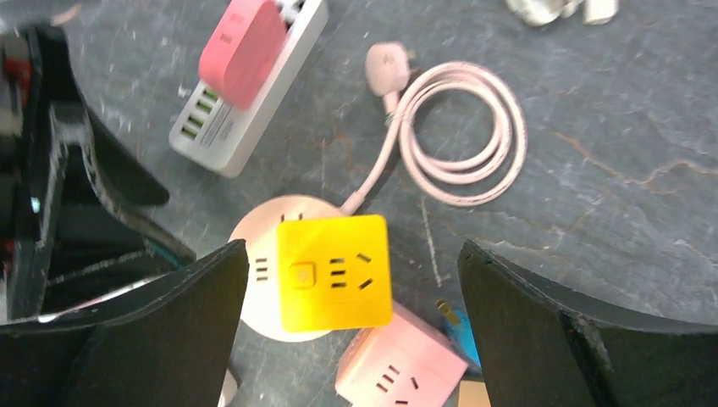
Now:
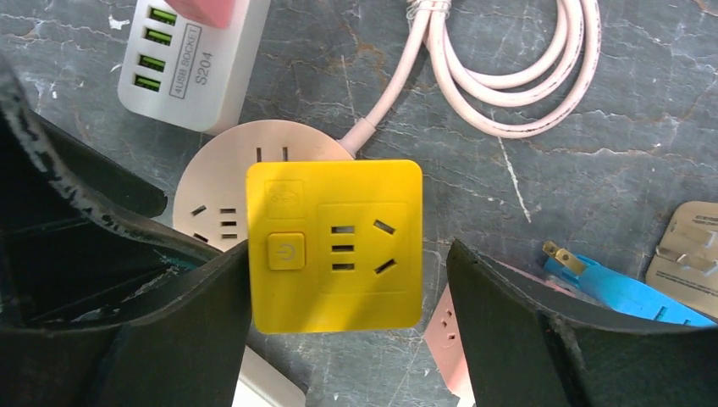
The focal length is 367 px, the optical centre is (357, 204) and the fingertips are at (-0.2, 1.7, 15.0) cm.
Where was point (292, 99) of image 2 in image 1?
[283, 161]
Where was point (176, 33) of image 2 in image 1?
[215, 107]
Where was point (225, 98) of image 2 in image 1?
[235, 151]
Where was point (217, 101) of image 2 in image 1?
[229, 152]
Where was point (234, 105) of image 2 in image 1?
[240, 157]
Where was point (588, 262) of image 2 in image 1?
[463, 318]
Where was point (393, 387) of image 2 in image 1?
[309, 398]
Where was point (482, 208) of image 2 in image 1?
[403, 267]
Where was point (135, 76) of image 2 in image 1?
[182, 128]
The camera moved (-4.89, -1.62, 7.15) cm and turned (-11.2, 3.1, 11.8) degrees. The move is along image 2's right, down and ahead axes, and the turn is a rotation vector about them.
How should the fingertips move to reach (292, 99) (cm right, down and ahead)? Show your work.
In image 1: (283, 161)
Lens distortion: small
Corrected for the turn = (283, 161) rotated by (11.2, -3.1, -11.8) degrees = (244, 104)
Parallax in x = 244 − 292 = -48 px
Pixels from centre = 244 − 357 = -113 px
Depth = (focal length × move right − pixels from centre × move ahead) ÷ parallax = (367 × (-4.89) − (-113) × 7.15) ÷ (-48) = (-1794.63 − (-807.95)) ÷ (-48) = -986.68 ÷ (-48) = 20.6 cm
Right of the camera = (x − centre x) × depth ÷ focal length = (292 − 357) × 20.6 ÷ 367 = -3.6 cm
Down from the camera = (y − centre y) × depth ÷ focal length = (99 − 204) × 20.6 ÷ 367 = -5.9 cm
Offset = (right, down, depth) − fingertips = (-3.6, -5.9, 20.6) − (-0.2, 1.7, 15.0) = (-3.4, -7.6, 5.6) cm
Would the fingertips close on that exact spot? no
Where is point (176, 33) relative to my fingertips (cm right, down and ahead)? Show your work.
In image 1: (215, 107)
Lens distortion: small
Corrected for the turn = (215, 107) rotated by (11.2, -3.1, -11.8) degrees = (155, 59)
Parallax in y = 59 − 33 = 26 px
Pixels from centre = 59 − 204 = -145 px
Depth = (focal length × move down − pixels from centre × move ahead) ÷ parallax = (367 × (-1.62) − (-145) × 7.15) ÷ 26 = (-594.54 − (-1036.75)) ÷ 26 = 442.21 ÷ 26 = 17.0 cm
Right of the camera = (x − centre x) × depth ÷ focal length = (176 − 357) × 17.0 ÷ 367 = -8.4 cm
Down from the camera = (y − centre y) × depth ÷ focal length = (33 − 204) × 17.0 ÷ 367 = -7.9 cm
Offset = (right, down, depth) − fingertips = (-8.4, -7.9, 17.0) − (-0.2, 1.7, 15.0) = (-8.2, -9.6, 2.0) cm
Would the fingertips close on that exact spot? no
